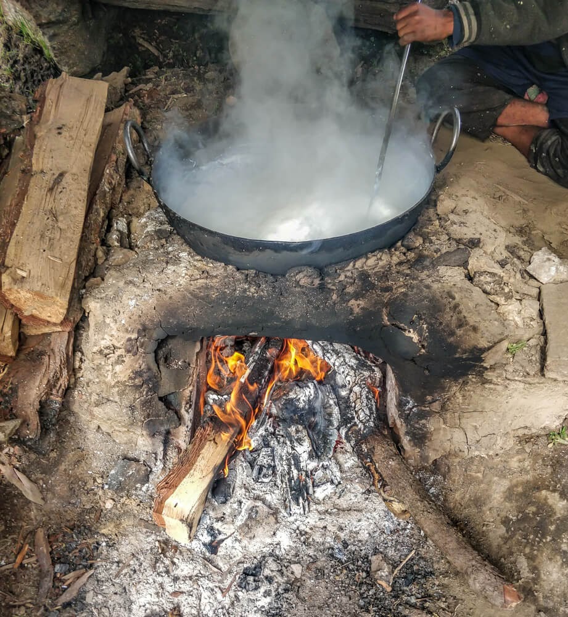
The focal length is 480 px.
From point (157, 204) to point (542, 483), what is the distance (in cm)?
225

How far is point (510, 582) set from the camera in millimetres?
1878

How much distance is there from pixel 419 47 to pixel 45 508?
154 inches

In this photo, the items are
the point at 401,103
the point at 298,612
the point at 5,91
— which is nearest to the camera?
the point at 298,612

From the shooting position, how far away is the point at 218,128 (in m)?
2.47

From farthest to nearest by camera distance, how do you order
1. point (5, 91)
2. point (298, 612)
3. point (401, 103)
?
point (5, 91), point (401, 103), point (298, 612)

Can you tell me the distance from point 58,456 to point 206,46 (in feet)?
10.5

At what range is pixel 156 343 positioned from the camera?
7.06ft

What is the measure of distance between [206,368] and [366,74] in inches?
107

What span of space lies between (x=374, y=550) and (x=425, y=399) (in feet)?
2.24

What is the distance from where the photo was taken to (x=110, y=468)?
2.28 metres

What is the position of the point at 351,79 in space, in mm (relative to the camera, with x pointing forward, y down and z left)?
(3721, -1776, -526)

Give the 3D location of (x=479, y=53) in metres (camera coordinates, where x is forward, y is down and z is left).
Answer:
(2.96, -1.57, -1.21)

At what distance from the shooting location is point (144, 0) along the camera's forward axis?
3.28 meters

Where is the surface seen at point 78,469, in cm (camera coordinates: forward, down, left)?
(225, 76, 96)

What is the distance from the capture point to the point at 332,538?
82.7 inches

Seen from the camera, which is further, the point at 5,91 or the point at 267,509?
the point at 5,91

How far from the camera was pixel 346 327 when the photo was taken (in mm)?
1994

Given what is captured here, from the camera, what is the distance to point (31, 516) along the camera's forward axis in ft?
7.02

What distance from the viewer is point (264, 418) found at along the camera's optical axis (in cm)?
234

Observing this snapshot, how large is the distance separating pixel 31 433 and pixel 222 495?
35.2 inches

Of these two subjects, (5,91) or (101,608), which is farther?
(5,91)

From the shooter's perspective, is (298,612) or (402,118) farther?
(402,118)
